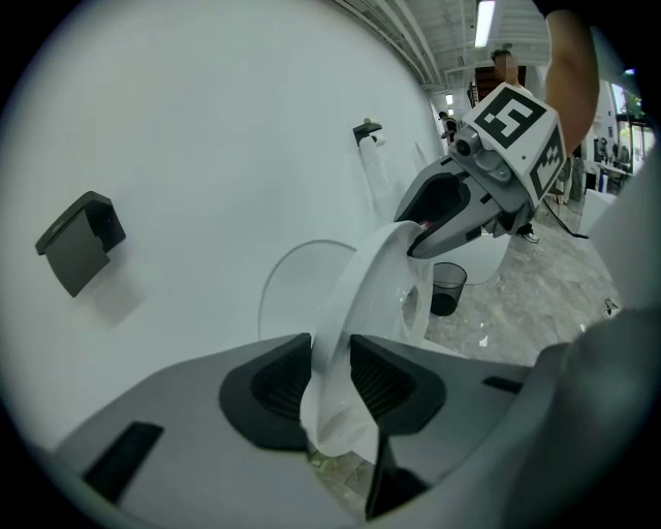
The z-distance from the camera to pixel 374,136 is 64.0 cm.
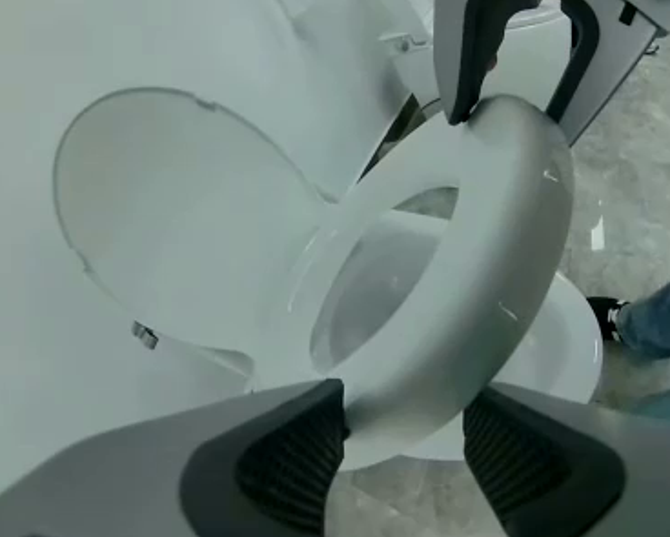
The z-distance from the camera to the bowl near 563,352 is 23.6 cm.
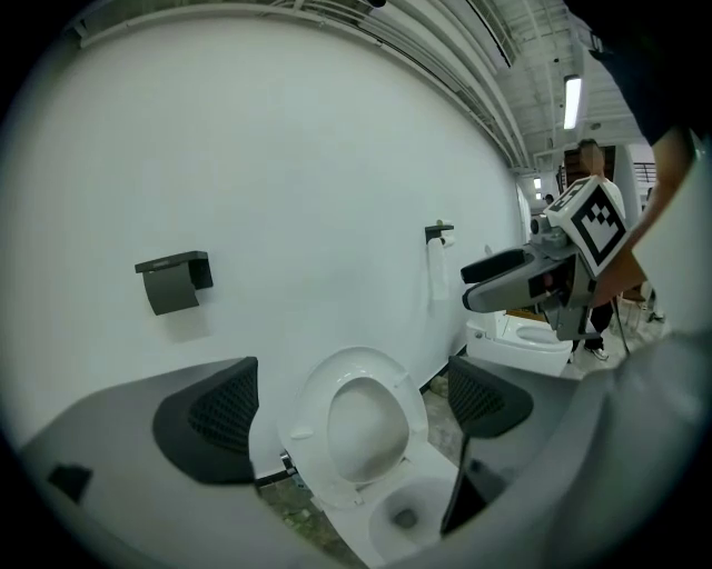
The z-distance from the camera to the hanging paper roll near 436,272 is 86.4 cm.
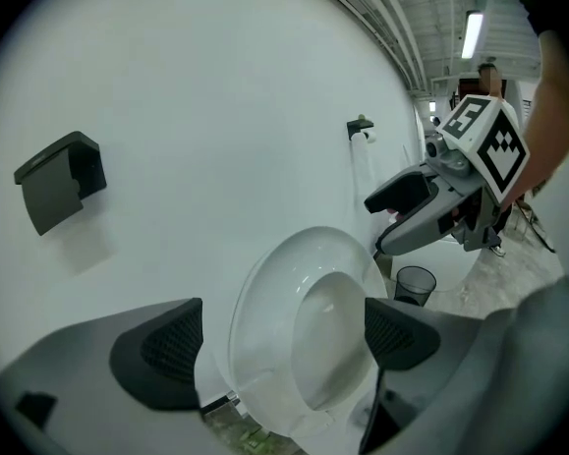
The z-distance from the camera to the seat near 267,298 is 16.3 cm.
